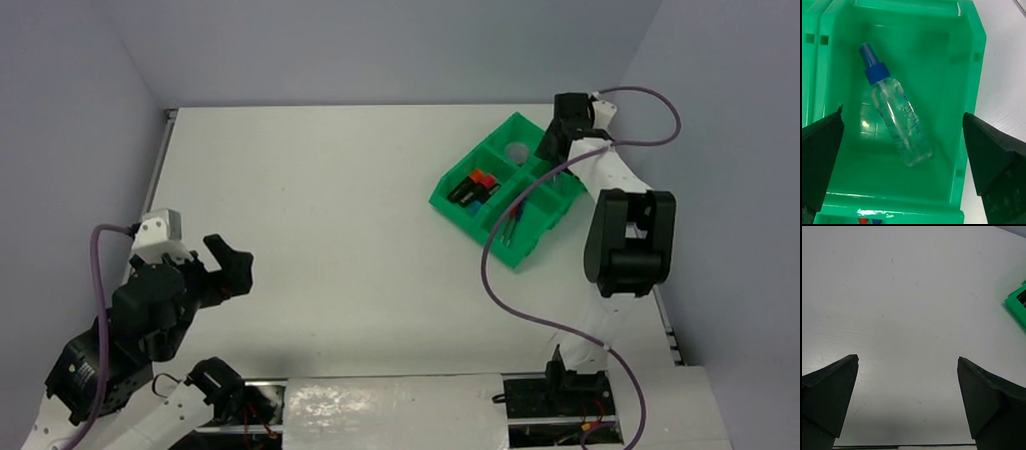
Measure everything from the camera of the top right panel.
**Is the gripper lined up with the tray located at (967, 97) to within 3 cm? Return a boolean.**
false

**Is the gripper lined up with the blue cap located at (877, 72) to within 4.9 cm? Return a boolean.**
true

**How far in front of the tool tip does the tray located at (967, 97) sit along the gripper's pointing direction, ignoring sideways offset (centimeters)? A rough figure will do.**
about 2 cm

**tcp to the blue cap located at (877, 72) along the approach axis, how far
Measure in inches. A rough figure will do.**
about 3 in

